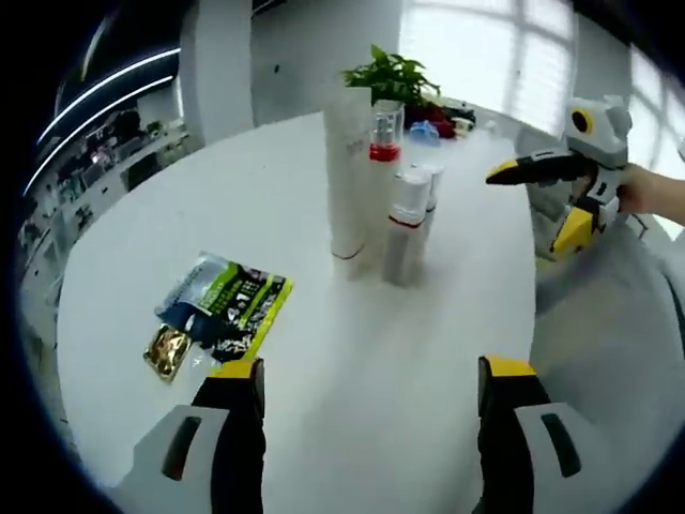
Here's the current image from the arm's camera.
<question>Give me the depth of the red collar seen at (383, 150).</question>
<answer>19.3 cm</answer>
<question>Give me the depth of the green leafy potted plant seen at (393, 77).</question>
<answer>67.5 cm</answer>
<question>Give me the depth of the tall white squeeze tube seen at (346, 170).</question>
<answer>16.2 cm</answer>
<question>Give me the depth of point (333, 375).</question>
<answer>17.5 cm</answer>
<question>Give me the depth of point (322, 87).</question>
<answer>200.9 cm</answer>
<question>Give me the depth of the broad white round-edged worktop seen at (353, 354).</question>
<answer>19.0 cm</answer>
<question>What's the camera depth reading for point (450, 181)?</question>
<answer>46.2 cm</answer>
